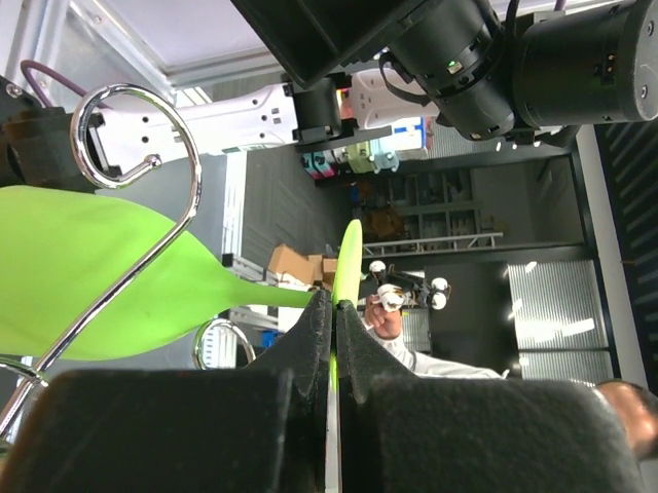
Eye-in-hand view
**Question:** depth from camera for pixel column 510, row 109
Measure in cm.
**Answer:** I'd say 24.4 cm.

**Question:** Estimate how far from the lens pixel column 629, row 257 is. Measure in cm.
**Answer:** I'd estimate 325.6 cm.

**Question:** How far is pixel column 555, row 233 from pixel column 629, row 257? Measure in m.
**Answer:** Around 0.830 m, point to point.

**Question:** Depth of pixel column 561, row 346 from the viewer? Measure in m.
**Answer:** I'd estimate 3.390 m.

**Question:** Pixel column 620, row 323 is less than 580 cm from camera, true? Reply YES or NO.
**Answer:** YES

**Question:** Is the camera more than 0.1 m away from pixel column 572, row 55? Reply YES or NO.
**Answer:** YES

